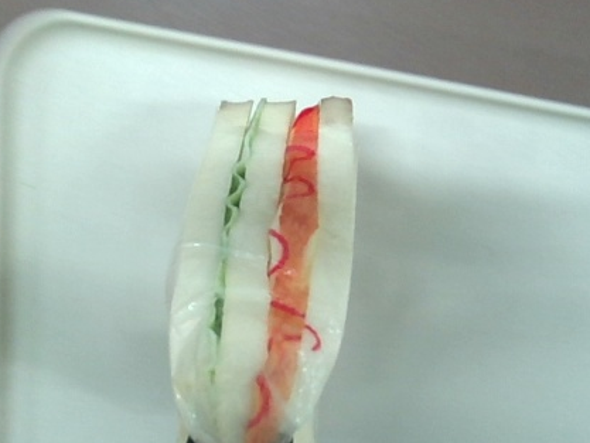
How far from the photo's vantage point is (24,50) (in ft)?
0.78

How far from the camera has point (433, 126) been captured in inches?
9.49

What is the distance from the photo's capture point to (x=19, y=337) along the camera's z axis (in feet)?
0.89

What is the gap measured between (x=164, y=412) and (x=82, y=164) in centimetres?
13.1

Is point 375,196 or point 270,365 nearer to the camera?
point 270,365

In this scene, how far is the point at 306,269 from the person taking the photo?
0.14 m

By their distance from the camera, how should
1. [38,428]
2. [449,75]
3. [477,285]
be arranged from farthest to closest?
[38,428] > [477,285] > [449,75]

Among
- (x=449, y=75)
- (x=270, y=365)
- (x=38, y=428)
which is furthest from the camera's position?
(x=38, y=428)

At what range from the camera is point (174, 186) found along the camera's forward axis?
251mm

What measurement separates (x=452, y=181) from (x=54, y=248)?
0.615 feet

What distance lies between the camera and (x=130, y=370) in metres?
0.27

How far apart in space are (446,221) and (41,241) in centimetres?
19.0

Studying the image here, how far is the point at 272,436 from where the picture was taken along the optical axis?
4.85 inches

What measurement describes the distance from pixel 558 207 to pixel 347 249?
0.14 m

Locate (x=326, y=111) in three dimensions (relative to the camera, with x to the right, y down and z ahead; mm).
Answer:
(10, -35, 180)

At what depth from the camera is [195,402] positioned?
126 mm

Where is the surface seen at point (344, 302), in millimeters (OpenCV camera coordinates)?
(13, 21, 141)

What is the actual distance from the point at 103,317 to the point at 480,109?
0.20 meters

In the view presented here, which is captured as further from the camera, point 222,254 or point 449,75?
point 449,75

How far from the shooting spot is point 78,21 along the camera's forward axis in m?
0.23

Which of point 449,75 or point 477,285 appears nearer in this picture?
point 449,75

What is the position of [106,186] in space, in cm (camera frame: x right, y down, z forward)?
(-8.6, -1.6, 25.2)

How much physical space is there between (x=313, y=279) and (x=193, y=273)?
32 millimetres
